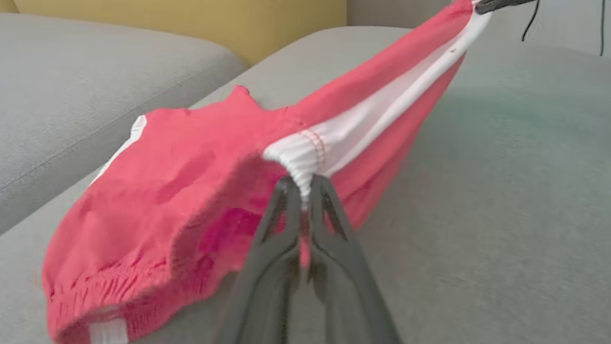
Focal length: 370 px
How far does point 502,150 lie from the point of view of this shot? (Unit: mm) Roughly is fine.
317 mm

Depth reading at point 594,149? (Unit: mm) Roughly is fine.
324 mm

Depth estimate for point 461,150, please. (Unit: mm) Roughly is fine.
317 mm

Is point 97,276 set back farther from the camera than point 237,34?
No

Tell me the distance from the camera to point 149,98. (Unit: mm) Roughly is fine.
557 mm

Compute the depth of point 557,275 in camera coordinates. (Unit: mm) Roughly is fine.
226 mm

